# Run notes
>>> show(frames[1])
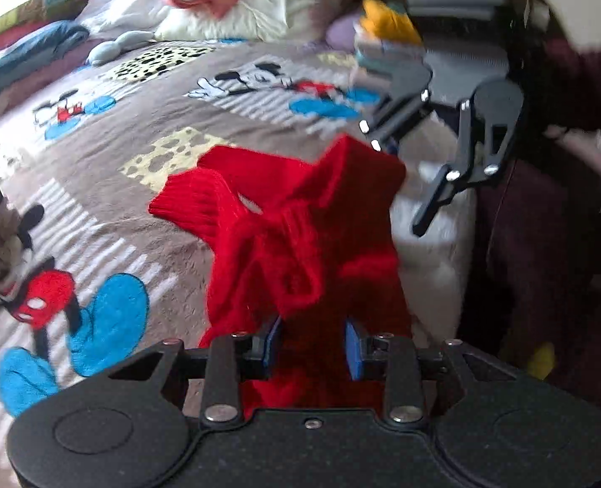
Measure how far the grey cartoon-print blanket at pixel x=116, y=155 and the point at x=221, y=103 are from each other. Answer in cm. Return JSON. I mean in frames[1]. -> {"estimate_cm": 20.6}
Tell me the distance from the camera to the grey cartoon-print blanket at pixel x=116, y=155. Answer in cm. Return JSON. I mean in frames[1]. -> {"estimate_cm": 39.6}
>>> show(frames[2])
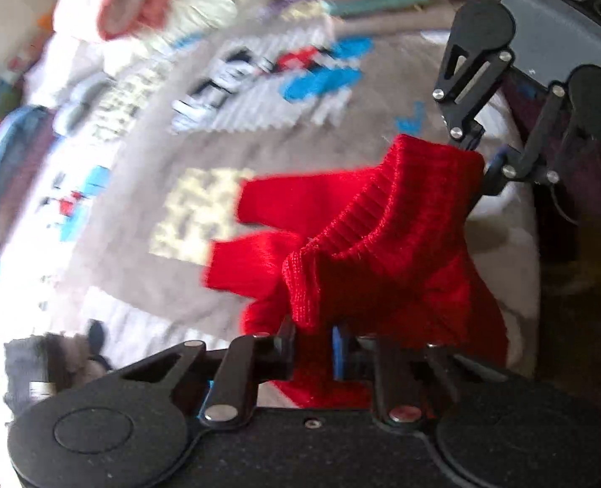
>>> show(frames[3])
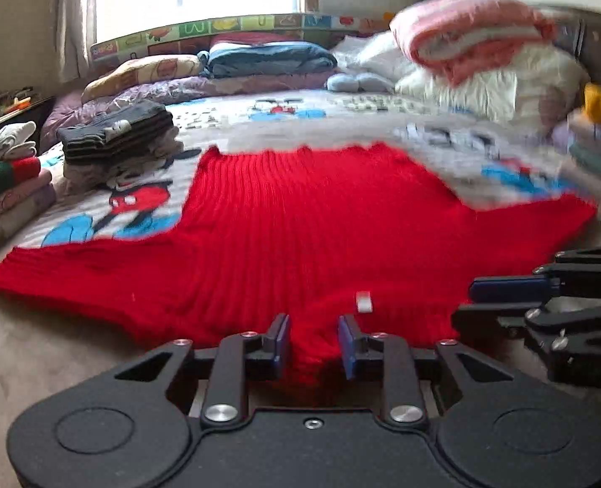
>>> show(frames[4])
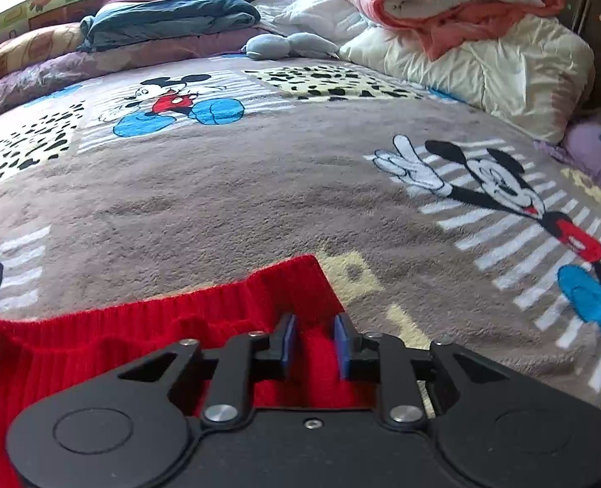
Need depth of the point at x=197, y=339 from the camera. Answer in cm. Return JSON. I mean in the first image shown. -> {"estimate_cm": 23.7}
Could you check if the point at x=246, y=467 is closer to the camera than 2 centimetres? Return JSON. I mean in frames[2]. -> {"estimate": false}
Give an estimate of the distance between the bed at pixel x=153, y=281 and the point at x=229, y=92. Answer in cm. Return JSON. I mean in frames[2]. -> {"estimate_cm": 31.4}
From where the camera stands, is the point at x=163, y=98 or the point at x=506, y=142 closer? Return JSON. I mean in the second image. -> {"estimate": "point at x=506, y=142"}
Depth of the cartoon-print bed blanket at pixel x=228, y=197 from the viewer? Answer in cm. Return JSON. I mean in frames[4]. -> {"estimate_cm": 23.6}
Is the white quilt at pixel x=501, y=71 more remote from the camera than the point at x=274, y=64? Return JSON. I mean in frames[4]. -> {"estimate": false}
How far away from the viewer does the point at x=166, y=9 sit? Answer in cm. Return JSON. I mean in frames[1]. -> {"estimate_cm": 86.5}
